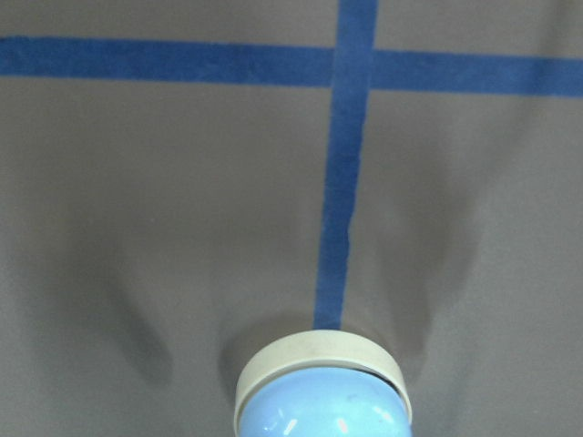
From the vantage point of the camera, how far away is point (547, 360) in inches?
6.29

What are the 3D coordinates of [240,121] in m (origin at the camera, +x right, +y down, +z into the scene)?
(-0.015, -0.028, 0.119)

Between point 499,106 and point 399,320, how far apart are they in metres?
0.08

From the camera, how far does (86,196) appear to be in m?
0.13

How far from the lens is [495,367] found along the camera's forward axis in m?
0.16

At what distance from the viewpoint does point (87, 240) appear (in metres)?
0.14

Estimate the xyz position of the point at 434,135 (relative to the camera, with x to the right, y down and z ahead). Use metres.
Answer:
(0.041, -0.024, 0.121)

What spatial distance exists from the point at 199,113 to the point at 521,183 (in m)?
0.10

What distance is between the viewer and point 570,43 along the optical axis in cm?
11.0

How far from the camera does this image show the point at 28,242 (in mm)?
136

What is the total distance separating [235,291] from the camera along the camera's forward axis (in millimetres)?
145

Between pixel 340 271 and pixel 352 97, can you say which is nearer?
pixel 352 97

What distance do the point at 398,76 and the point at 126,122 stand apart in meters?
0.08

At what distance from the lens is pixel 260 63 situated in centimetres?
11.2

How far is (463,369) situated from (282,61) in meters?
0.13

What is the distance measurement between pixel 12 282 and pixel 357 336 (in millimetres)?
121

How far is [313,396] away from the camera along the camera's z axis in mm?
132

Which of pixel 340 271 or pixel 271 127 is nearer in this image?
pixel 271 127

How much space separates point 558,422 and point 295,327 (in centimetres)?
12.2

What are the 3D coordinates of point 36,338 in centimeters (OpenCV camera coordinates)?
(-9.3, 4.3, 15.3)
